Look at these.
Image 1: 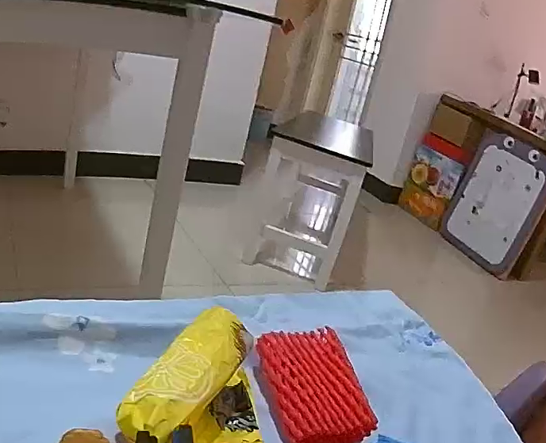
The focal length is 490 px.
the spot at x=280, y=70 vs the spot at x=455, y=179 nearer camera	The spot at x=455, y=179.
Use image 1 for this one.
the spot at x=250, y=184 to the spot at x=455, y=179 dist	1.18 m.
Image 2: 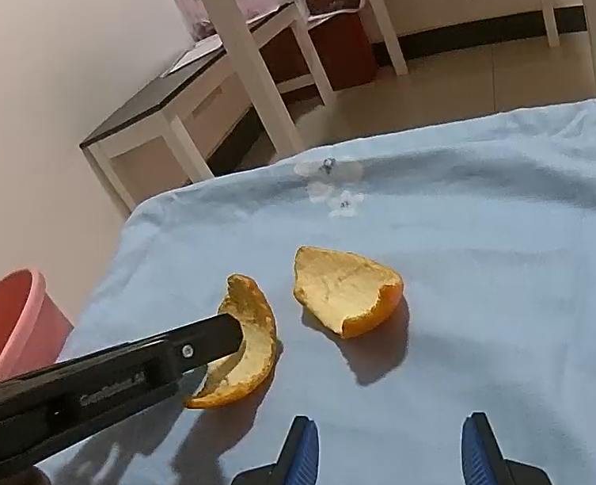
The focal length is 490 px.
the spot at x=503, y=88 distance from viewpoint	1.40 m.
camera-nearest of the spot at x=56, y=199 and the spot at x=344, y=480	The spot at x=344, y=480.
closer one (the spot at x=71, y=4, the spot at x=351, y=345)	The spot at x=351, y=345.
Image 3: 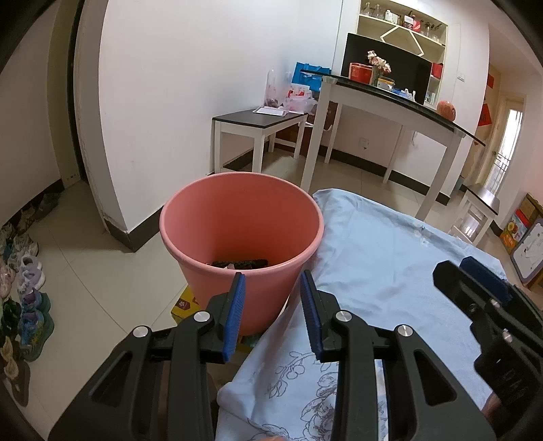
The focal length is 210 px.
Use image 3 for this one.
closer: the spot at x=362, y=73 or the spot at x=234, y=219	The spot at x=234, y=219.
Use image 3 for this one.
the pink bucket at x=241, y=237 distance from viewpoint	0.41 m.
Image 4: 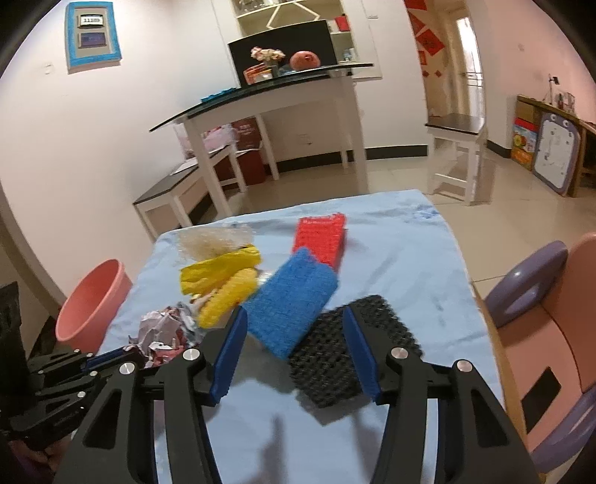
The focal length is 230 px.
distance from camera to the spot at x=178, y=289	0.30 m.
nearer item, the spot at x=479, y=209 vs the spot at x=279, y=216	The spot at x=279, y=216.
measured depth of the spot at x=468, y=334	0.15 m.
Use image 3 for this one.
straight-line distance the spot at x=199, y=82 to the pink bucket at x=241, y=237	0.83 m.
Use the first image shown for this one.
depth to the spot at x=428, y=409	0.35 m.
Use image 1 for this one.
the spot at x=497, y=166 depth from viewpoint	2.47 m.
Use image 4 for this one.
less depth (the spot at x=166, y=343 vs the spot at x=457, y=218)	The spot at x=166, y=343.
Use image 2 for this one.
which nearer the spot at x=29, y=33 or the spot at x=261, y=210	The spot at x=261, y=210.
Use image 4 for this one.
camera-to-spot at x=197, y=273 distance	0.22 m.
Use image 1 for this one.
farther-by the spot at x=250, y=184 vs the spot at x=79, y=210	0.78 m.
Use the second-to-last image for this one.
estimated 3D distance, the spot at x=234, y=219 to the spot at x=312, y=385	0.31 m.
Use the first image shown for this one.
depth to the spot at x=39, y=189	1.72 m.
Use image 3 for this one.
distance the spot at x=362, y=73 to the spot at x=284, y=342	1.74 m.
